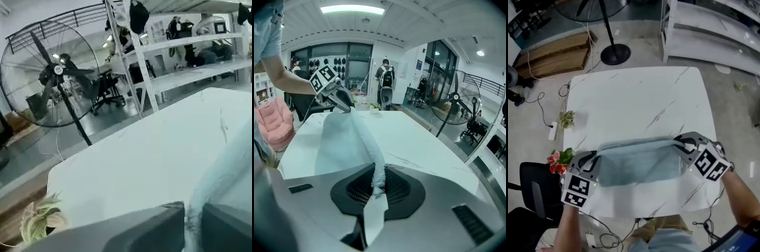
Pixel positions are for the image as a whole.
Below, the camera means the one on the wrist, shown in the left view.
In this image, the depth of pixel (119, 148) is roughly 0.412 metres.
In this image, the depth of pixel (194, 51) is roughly 2.310 metres.
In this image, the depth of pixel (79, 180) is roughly 0.355 metres.
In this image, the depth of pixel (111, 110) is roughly 2.661 metres.
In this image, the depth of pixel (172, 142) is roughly 0.336 metres.
